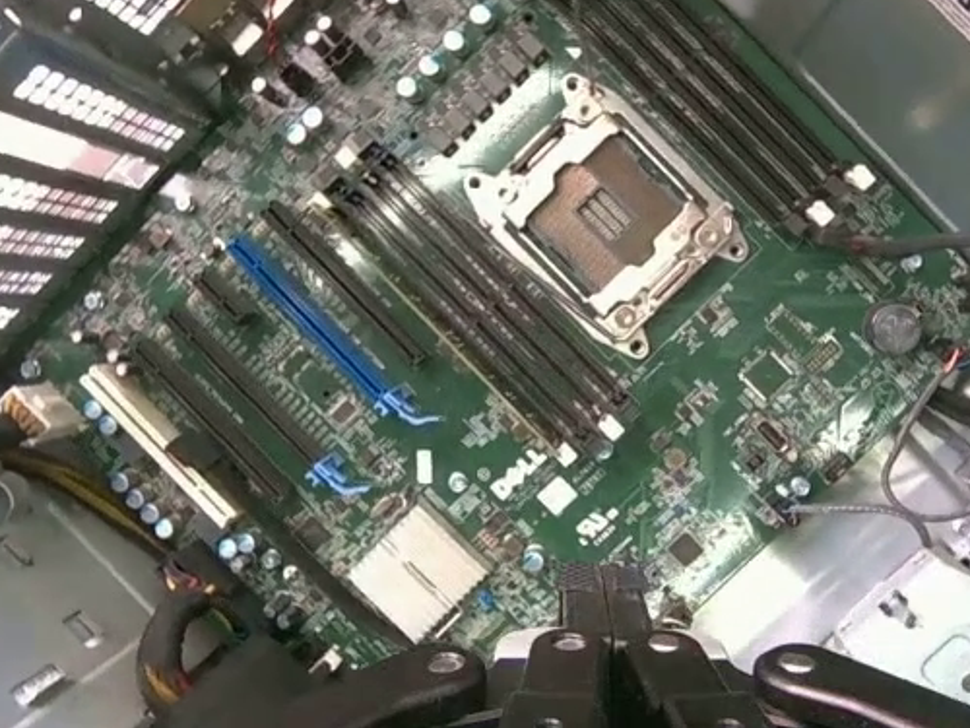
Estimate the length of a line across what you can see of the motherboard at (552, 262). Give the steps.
True span ≈ 30.6 cm
Edges: (236, 574), (765, 54)
Span in pixels = sqrt((765 - 236)^2 + (574 - 54)^2) = 742 px
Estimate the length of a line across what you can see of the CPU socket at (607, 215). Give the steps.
True span ≈ 8.4 cm
Edges: (531, 139), (679, 288)
Span in pixels = sqrt((679 - 531)^2 + (288 - 139)^2) = 210 px
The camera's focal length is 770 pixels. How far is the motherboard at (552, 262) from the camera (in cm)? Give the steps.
Distance from the camera = focal length * true span / span in pixels = 770 * 30.6 / 742 = 31.8 cm
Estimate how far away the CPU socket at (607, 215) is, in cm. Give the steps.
Distance from the camera = focal length * true span / span in pixels = 770 * 8.4 / 210 = 30.8 cm
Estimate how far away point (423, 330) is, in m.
0.32
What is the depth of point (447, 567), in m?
0.31
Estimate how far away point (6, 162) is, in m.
0.25
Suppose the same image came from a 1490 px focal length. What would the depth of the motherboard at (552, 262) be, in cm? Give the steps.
Distance from the camera = focal length * true span / span in pixels = 1490 * 30.6 / 742 = 61.4 cm
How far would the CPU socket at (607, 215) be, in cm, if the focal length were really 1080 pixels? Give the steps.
Distance from the camera = focal length * true span / span in pixels = 1080 * 8.4 / 210 = 43.2 cm
